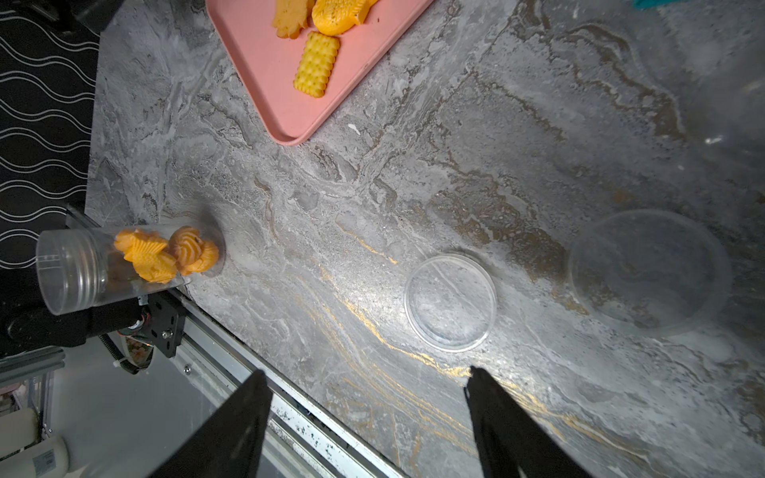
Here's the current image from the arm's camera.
**What is the depth gap between the gripper fingertips and the pink tray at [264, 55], along the approach direction only in cm? Leave out the unit.**
25.5

**How far should you strafe to line up with the pink tray in cm? Leave out the unit. Use signs: + is right.**
-11.1

**Looking at the wrist camera feed, what's the up/down separation between the pink tray and the gripper's pointing line in cm? Leave out the unit. Positive means up.**
11.8

